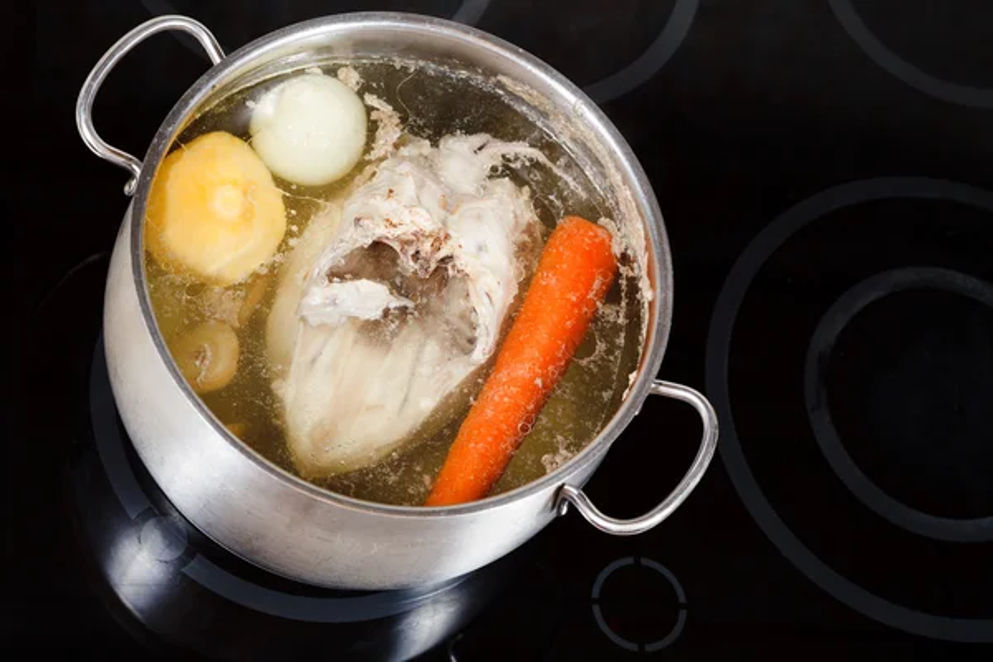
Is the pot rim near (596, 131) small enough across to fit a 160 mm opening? no
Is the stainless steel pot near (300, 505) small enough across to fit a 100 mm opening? no
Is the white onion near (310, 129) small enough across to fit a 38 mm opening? no
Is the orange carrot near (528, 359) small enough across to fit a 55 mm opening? yes
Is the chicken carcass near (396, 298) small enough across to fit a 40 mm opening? no
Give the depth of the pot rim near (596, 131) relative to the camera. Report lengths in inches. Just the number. 31.3
